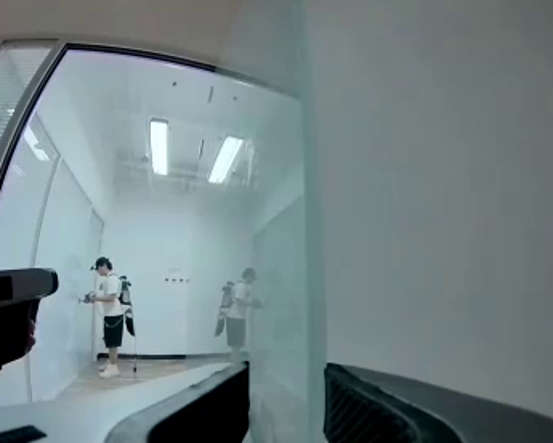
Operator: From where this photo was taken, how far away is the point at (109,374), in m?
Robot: Approx. 2.509 m.
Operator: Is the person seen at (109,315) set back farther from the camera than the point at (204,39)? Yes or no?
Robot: Yes.
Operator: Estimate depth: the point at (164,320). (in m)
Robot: Approx. 3.877 m.
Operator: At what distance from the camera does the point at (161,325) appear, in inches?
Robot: Approx. 150.5 in.
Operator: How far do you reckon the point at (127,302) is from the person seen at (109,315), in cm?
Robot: Approx. 33.3 cm.
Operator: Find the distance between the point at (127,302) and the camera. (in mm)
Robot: Approx. 3266 mm.
